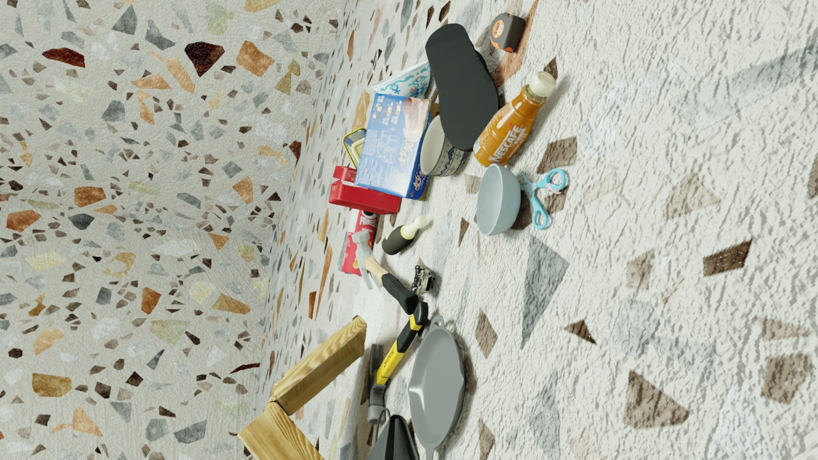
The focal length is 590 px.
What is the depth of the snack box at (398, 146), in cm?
124.4
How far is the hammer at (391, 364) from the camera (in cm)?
115.2
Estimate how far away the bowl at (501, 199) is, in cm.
85.7
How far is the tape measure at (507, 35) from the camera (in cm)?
97.1
